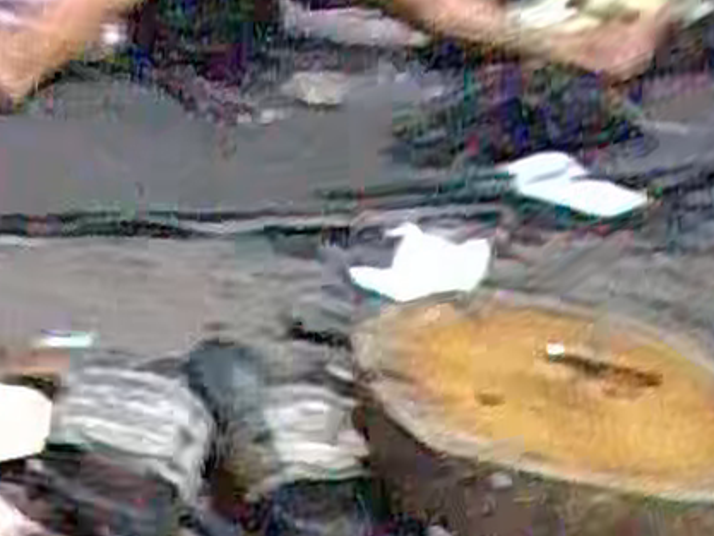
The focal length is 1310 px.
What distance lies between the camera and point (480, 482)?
89.8cm

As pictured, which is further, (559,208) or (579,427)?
(559,208)

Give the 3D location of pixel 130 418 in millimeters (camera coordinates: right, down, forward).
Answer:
(-162, 108, 931)

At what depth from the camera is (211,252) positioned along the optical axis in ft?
4.70

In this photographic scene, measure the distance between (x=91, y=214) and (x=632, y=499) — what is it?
722 mm

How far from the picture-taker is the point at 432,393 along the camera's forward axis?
97.5cm

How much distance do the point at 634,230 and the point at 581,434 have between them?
0.73 meters

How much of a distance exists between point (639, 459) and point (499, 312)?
0.18 meters

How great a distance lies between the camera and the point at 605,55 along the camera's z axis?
213.5cm

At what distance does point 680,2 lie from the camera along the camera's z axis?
204.7 cm

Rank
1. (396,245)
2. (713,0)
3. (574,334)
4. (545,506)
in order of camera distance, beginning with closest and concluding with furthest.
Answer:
1. (545,506)
2. (574,334)
3. (396,245)
4. (713,0)

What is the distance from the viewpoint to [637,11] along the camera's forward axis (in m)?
2.06

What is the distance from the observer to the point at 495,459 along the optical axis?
903mm

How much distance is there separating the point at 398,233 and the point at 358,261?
5.6 centimetres

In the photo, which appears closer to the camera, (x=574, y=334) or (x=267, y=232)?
(x=574, y=334)

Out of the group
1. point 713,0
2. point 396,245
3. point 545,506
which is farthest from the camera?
point 713,0

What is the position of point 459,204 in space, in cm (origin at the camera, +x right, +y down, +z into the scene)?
(12.0, -7.4, 154.9)

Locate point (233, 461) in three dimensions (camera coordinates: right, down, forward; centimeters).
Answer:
(-8.7, 13.7, 91.7)

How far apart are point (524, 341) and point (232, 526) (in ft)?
0.99

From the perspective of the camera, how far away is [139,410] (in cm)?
93.0

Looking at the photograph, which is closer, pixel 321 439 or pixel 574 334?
pixel 321 439

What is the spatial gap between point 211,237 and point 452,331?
0.51 meters

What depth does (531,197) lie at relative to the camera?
1.56 meters
